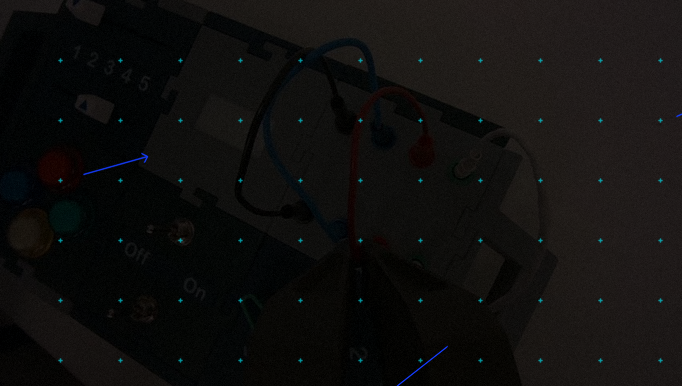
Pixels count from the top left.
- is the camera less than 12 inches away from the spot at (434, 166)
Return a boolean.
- true
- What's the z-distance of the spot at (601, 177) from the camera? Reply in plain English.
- Depth: 9.8 inches.
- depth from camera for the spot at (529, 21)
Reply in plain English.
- I'd say 10.4 inches.
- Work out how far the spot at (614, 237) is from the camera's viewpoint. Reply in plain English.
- Estimated at 9.6 inches.
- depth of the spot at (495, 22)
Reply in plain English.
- The depth is 10.6 inches.
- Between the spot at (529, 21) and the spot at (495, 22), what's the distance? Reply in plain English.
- Around 1.0 inches, point to point.
